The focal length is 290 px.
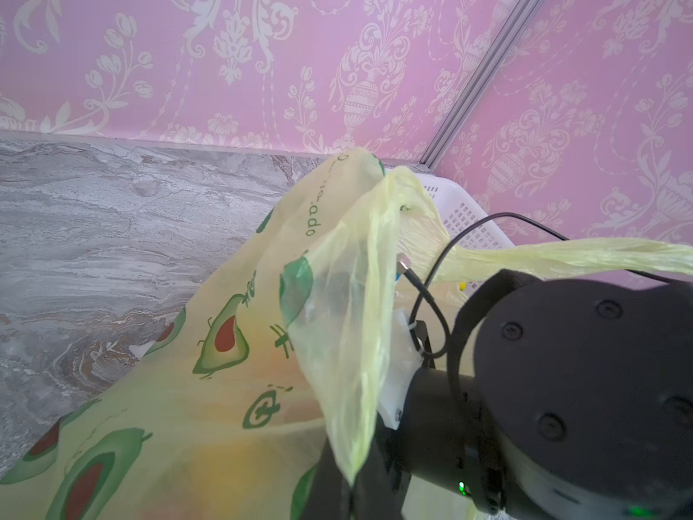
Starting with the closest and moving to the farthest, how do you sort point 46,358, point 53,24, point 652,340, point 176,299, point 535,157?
point 652,340 < point 46,358 < point 176,299 < point 53,24 < point 535,157

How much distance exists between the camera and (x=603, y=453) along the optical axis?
0.068m

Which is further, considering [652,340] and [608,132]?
[608,132]

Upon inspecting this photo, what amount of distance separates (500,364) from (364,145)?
0.704 meters

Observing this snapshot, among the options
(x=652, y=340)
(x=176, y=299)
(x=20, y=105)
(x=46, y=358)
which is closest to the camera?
(x=652, y=340)

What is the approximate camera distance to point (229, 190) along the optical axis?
0.458m

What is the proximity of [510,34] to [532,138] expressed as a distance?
23.0 centimetres

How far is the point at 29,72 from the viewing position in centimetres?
36.1

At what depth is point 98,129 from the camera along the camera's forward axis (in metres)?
0.435

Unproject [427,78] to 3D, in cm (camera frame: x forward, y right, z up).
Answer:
(67.1, 18.9, 39.7)

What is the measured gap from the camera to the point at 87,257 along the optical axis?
31.2 centimetres

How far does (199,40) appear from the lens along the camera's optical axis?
0.417m

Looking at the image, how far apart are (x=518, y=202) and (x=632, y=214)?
0.703ft

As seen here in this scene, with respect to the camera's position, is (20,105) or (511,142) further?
(511,142)

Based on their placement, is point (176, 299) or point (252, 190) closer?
point (176, 299)

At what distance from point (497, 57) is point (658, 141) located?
0.371m

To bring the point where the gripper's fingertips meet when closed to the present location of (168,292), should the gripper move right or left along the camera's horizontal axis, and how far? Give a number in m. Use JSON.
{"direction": "left", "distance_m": 0.193}

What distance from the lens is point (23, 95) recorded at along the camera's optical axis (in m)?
0.372

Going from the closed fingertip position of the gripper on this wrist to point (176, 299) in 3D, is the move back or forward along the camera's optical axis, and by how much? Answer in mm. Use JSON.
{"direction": "forward", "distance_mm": 225}

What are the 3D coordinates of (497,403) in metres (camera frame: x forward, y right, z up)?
(0.084, 0.044, -0.039)

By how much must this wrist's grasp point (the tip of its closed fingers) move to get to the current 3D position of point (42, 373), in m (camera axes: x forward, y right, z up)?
(0.146, -0.245, -0.036)

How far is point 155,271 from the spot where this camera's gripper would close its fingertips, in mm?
320

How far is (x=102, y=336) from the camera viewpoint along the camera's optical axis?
0.272m

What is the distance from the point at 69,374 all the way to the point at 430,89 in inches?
31.04

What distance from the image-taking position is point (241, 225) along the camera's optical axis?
1.386 ft

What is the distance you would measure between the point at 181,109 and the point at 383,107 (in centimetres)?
41.7

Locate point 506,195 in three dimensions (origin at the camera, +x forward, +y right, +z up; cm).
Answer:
(74.5, 41.5, 15.7)
